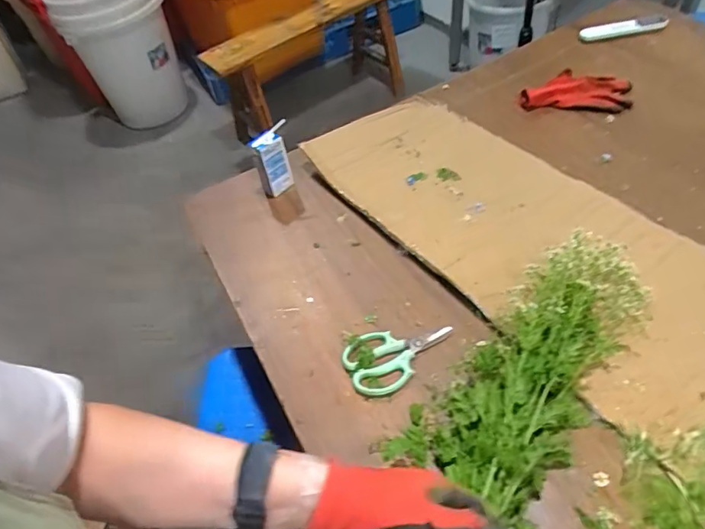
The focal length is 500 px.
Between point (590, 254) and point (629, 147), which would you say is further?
point (629, 147)

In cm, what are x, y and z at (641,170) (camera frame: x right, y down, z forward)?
(51.8, -16.7, 93.0)

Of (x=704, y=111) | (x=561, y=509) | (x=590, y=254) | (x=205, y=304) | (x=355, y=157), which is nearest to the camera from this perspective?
(x=561, y=509)

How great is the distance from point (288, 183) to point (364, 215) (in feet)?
0.551

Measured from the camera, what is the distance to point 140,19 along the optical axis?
2.403 m

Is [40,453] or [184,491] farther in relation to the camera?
[184,491]

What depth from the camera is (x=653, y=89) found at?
3.715 feet

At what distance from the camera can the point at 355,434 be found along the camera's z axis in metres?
0.635

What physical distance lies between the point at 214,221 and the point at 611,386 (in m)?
0.662

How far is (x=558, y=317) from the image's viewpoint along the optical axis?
2.032ft

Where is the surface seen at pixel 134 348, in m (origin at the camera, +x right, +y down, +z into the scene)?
(-0.761, 0.295, 1.708)

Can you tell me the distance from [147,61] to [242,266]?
2042 millimetres

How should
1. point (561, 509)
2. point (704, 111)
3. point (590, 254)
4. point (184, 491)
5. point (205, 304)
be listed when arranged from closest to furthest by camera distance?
point (184, 491) → point (561, 509) → point (590, 254) → point (704, 111) → point (205, 304)

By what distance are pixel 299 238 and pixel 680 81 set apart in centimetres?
92.8

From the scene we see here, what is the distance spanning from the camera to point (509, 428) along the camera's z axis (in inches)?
21.47

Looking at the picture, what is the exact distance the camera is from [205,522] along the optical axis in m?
0.367

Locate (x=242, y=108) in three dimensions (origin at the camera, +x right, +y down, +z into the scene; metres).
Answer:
(-0.494, -0.699, 2.240)

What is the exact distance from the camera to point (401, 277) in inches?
30.70

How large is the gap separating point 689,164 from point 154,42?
7.728 feet

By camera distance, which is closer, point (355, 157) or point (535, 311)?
point (535, 311)

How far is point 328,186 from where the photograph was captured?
92.6cm

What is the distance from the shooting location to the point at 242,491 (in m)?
0.360

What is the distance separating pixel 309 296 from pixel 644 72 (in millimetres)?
977
